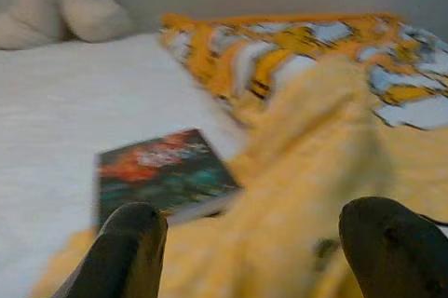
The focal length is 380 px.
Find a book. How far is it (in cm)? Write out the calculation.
Location: (162, 171)
Edge pixels: (95, 196), (224, 166)
Size in the image = sqrt((224 - 95)^2 + (196 - 166)^2) = 132 px
Physical size: about 14.4 cm
Depth = focal length * physical size / size in the image = 380 * 14.4 / 132 = 41.5 cm
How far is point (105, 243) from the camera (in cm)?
7.7
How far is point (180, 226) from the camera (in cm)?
34.4
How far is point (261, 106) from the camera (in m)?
0.497
